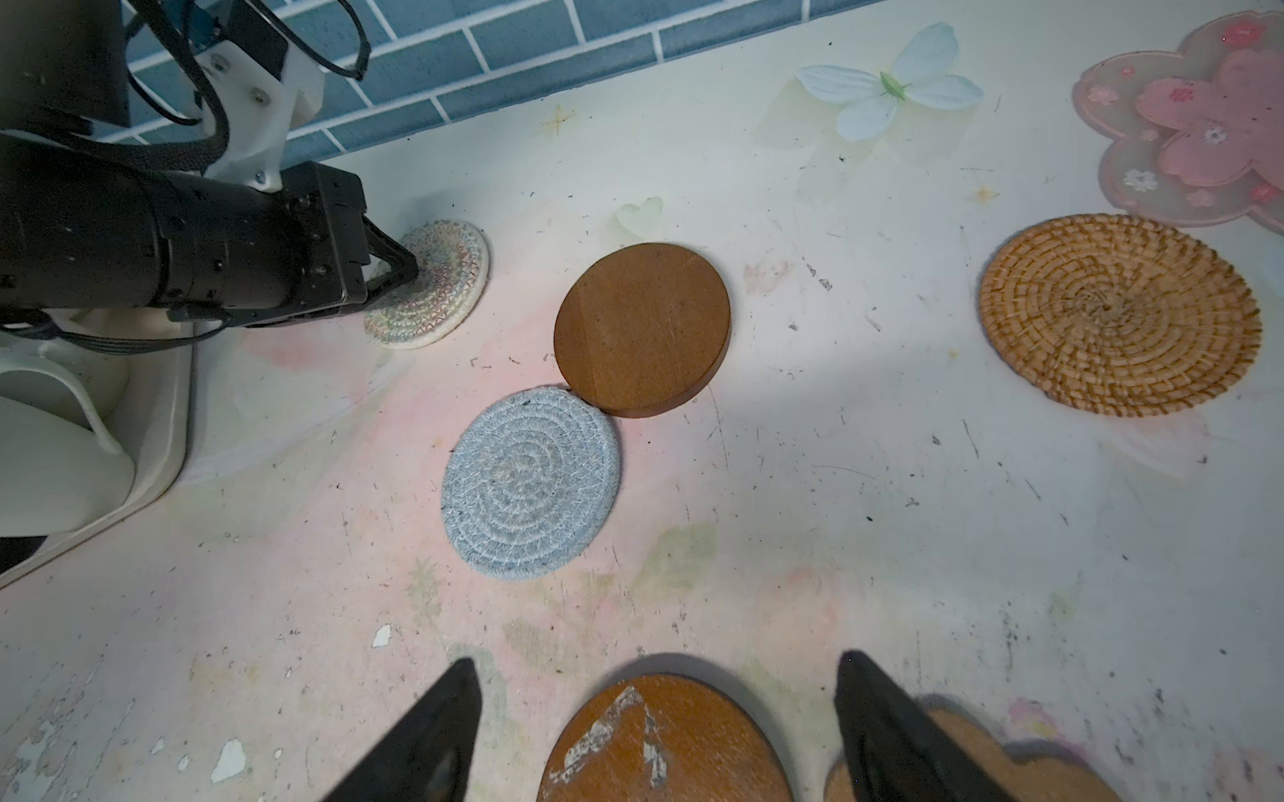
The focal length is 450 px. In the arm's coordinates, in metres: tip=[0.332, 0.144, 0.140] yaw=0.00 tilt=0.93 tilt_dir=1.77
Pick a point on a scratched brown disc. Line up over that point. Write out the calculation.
Scratched brown disc: at (657, 739)
Going straight down, the gripper lands at: (722, 658)
Offset right in the image: about -0.029 m
Offset up in the image: about -0.029 m
Image right, in the arm's axes = (cos(yaw), sin(yaw)) = (cos(0.00), sin(0.00)) = (1.000, 0.000)
Image up, in the arm's axes = (-sin(yaw), cos(yaw)) = (0.000, 1.000)
Move = offset right * image right + offset up * image up = -0.029 * (1.000, 0.000) + (-0.029) * (0.000, 1.000) = (-0.029, -0.029) m
Goal = tip + move = (0.332, 0.144) + (-0.029, -0.029) = (0.303, 0.115) m
Distance to move = sqrt((-0.029)^2 + (-0.029)^2) = 0.041 m
Lined up before moving (within 0.02 m)? 0.041 >= 0.02, so no
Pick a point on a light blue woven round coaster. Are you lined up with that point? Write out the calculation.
Light blue woven round coaster: at (532, 469)
Going straight down, the gripper lands at: (722, 658)
Offset right in the image: about -0.100 m
Offset up in the image: about 0.090 m
Image right, in the arm's axes = (cos(yaw), sin(yaw)) = (cos(0.00), sin(0.00)) = (1.000, 0.000)
Image up, in the arm's axes = (-sin(yaw), cos(yaw)) = (0.000, 1.000)
Move = offset right * image right + offset up * image up = -0.100 * (1.000, 0.000) + 0.090 * (0.000, 1.000) = (-0.100, 0.090) m
Goal = tip + move = (0.332, 0.144) + (-0.100, 0.090) = (0.232, 0.234) m
Distance to move = sqrt((-0.100)^2 + 0.090^2) = 0.135 m
Lined up (within 0.02 m)? 0.135 >= 0.02, so no
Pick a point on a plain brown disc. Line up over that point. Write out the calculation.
Plain brown disc: at (644, 315)
Going straight down, the gripper lands at: (722, 658)
Offset right in the image: about -0.033 m
Offset up in the image: about 0.174 m
Image right, in the arm's axes = (cos(yaw), sin(yaw)) = (cos(0.00), sin(0.00)) = (1.000, 0.000)
Image up, in the arm's axes = (-sin(yaw), cos(yaw)) = (0.000, 1.000)
Move = offset right * image right + offset up * image up = -0.033 * (1.000, 0.000) + 0.174 * (0.000, 1.000) = (-0.033, 0.174) m
Goal = tip + move = (0.332, 0.144) + (-0.033, 0.174) = (0.299, 0.318) m
Distance to move = sqrt((-0.033)^2 + 0.174^2) = 0.177 m
Lined up before moving (within 0.02 m)? 0.177 >= 0.02, so no
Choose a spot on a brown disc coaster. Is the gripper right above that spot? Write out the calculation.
Brown disc coaster: at (1117, 307)
Going straight down, the gripper lands at: (722, 658)
Offset right in the image: about 0.202 m
Offset up in the image: about 0.143 m
Image right, in the arm's axes = (cos(yaw), sin(yaw)) = (cos(0.00), sin(0.00)) = (1.000, 0.000)
Image up, in the arm's axes = (-sin(yaw), cos(yaw)) = (0.000, 1.000)
Move = offset right * image right + offset up * image up = 0.202 * (1.000, 0.000) + 0.143 * (0.000, 1.000) = (0.202, 0.143) m
Goal = tip + move = (0.332, 0.144) + (0.202, 0.143) = (0.534, 0.287) m
Distance to move = sqrt(0.202^2 + 0.143^2) = 0.247 m
Lined up (within 0.02 m)? 0.247 >= 0.02, so no
